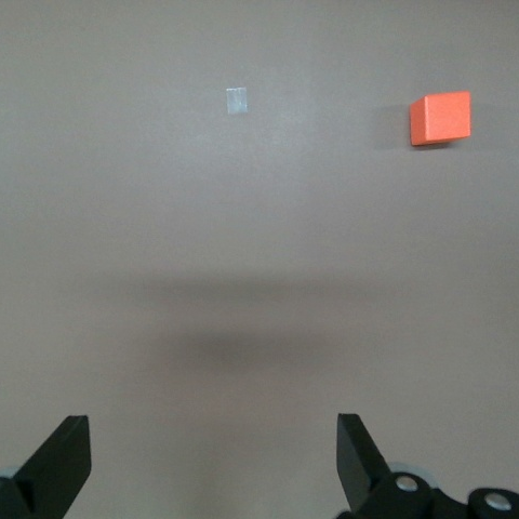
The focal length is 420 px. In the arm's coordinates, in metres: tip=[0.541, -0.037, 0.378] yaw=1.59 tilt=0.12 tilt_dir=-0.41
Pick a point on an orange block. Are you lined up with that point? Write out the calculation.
Orange block: pixel (439, 117)
Where the gripper would land: (247, 255)
Offset right in the image ≈ 0.215 m
Offset up in the image ≈ 0.158 m
Image right, in the arm's axes = (cos(yaw), sin(yaw)) = (cos(1.59), sin(1.59)) = (-0.019, 1.000)
Image up, in the arm's axes = (-sin(yaw), cos(yaw)) = (-1.000, -0.019)
Move = offset right * image right + offset up * image up = 0.215 * (-0.019, 1.000) + 0.158 * (-1.000, -0.019) = (-0.162, 0.212) m
Goal = tip + move = (0.541, -0.037) + (-0.162, 0.212) = (0.379, 0.175) m
Distance to move = sqrt((-0.162)^2 + 0.212^2) = 0.267 m
Lined up (within 0.02 m)? 0.267 >= 0.02, so no
